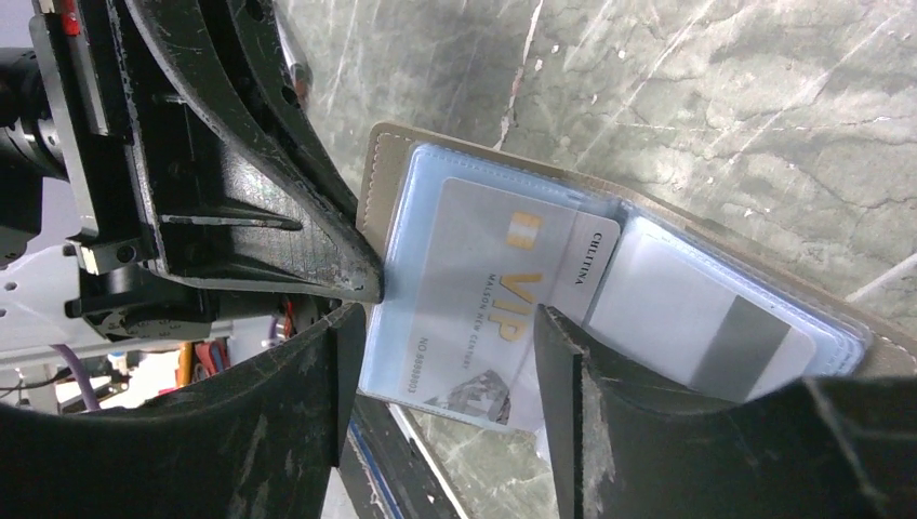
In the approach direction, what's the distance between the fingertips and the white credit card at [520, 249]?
1.1 cm
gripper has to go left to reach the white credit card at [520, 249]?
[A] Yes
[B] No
B
